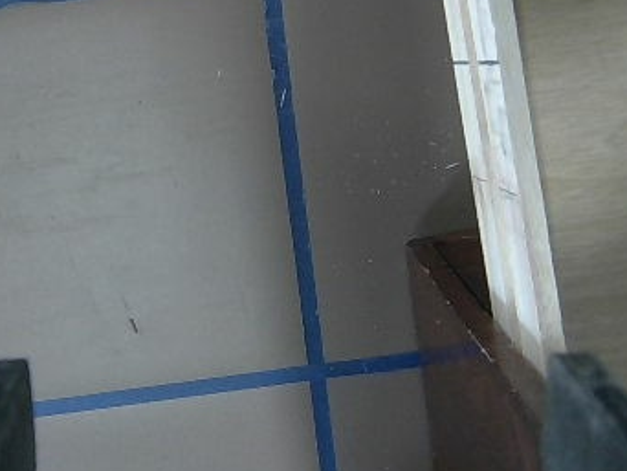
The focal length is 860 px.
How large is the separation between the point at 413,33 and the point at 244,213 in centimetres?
13.3

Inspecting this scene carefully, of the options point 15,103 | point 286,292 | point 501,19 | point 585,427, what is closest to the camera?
point 585,427

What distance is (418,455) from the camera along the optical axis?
0.53m

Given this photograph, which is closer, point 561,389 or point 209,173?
point 561,389

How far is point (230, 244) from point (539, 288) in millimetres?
203

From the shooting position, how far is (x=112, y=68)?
1.457 ft

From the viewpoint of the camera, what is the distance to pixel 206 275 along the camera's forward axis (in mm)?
482

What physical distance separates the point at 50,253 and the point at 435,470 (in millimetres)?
259

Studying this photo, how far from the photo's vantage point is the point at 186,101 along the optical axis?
0.45 metres

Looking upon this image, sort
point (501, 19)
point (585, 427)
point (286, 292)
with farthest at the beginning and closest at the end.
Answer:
1. point (286, 292)
2. point (501, 19)
3. point (585, 427)

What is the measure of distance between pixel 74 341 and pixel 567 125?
0.956ft

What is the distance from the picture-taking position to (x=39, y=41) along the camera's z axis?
0.44 meters

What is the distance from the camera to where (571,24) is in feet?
1.15

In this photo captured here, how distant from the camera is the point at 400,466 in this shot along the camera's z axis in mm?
529

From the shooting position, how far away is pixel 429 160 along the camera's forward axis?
1.565ft

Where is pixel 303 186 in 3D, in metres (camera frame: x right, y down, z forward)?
(-0.006, -0.027, 0.474)

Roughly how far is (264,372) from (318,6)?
210mm

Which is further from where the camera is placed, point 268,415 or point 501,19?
point 268,415

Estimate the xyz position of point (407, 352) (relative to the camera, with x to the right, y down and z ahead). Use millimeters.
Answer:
(53, 67, 508)

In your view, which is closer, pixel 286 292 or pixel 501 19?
pixel 501 19

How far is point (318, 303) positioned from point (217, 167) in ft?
0.32

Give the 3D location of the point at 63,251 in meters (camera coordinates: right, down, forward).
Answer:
(-0.139, 0.010, 0.470)

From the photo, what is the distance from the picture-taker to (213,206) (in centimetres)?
47.1
